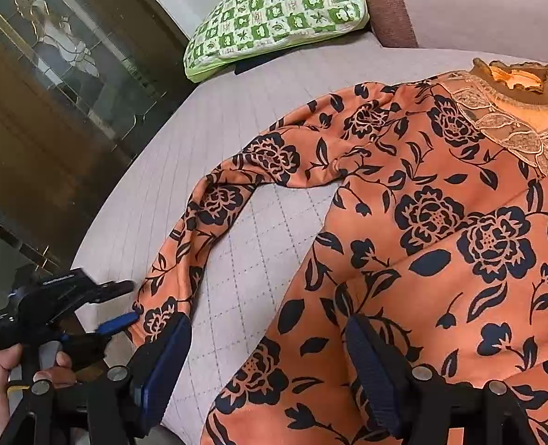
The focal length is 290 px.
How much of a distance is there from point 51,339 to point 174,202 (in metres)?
0.30

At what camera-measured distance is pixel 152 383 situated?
0.228ft

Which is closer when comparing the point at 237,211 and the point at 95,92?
the point at 237,211

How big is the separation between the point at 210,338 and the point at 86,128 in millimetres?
1039

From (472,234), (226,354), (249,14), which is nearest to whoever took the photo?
(472,234)

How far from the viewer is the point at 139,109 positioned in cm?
100.6

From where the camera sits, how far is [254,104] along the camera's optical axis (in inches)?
20.39

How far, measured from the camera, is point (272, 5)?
491 millimetres

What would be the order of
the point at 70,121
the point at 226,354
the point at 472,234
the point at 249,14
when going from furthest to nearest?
1. the point at 70,121
2. the point at 249,14
3. the point at 226,354
4. the point at 472,234

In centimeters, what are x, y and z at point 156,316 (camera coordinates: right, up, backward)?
(-13.6, -10.8, -29.8)

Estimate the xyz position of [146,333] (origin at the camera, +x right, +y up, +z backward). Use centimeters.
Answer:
(-15.3, -13.2, -29.9)

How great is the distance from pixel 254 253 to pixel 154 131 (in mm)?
969

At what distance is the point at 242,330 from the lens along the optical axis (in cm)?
27.5

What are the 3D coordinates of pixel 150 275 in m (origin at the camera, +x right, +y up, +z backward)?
(-0.150, -0.064, -0.319)

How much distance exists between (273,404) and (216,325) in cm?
14.1

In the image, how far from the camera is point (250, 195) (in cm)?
36.9

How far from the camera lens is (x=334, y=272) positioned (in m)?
0.22

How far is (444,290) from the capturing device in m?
0.17

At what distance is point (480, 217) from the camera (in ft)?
0.63

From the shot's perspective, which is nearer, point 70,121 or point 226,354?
point 226,354

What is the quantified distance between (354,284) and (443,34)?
50.3 centimetres

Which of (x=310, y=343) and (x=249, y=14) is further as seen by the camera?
(x=249, y=14)

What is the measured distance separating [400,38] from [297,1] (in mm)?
218
